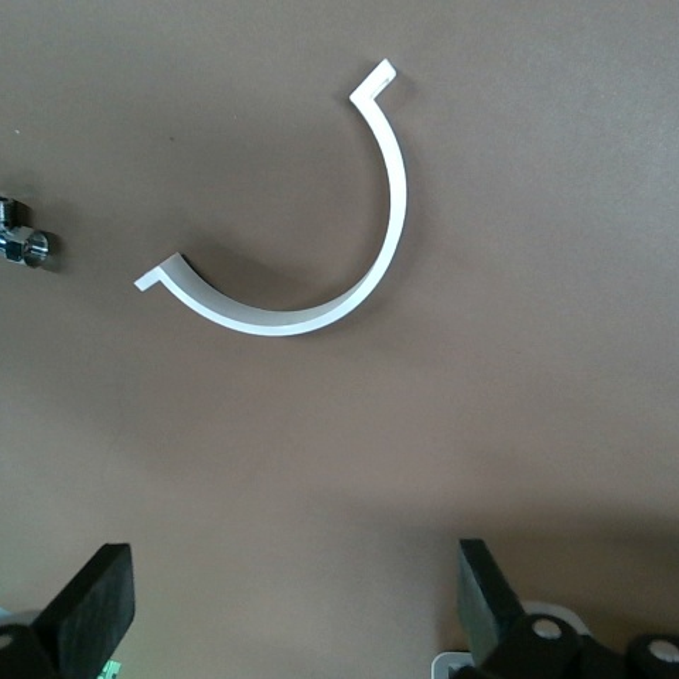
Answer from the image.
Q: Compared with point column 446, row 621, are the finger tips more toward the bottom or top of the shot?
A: Top
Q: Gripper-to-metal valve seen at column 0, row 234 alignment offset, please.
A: Left: 0.200 m; up: 0.116 m
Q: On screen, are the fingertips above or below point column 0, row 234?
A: Below
